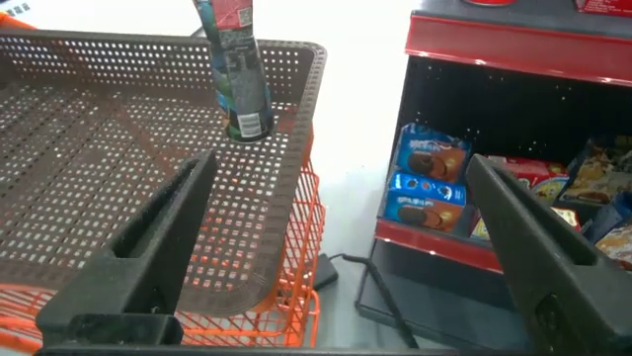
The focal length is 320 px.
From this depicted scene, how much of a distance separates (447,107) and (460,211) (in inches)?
10.30

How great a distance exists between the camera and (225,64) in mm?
323

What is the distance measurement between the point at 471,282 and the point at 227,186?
897 millimetres

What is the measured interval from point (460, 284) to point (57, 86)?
42.41 inches

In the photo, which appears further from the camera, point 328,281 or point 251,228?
point 328,281

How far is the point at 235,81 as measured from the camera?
1.106 feet

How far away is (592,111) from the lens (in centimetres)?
61.0

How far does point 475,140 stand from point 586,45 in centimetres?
44.1

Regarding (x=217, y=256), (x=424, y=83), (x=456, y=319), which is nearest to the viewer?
(x=217, y=256)

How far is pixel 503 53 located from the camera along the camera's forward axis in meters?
0.340

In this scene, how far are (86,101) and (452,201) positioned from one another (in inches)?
24.25

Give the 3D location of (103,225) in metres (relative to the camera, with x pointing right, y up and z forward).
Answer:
(-0.225, -0.047, 0.340)

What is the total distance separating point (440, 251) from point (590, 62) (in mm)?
418

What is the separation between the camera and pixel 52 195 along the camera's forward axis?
1.195ft

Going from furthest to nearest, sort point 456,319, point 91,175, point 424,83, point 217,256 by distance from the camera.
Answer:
point 456,319, point 424,83, point 91,175, point 217,256

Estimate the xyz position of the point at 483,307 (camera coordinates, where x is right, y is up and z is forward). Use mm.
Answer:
(489, -366, 934)

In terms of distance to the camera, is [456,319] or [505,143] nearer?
[505,143]

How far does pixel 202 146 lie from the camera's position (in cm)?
40.9

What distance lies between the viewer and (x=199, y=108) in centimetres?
46.6

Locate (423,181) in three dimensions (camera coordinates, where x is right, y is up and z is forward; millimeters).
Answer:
(201, 0, 604)

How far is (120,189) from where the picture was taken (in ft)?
1.209

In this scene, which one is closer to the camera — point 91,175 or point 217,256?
point 217,256

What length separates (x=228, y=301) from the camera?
20.8 cm
